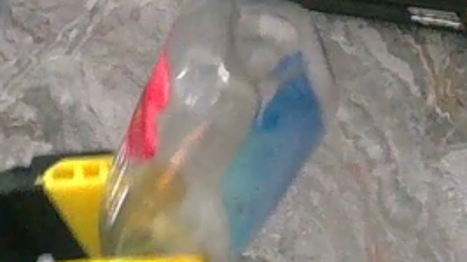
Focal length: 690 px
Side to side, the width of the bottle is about 0.061 metres.
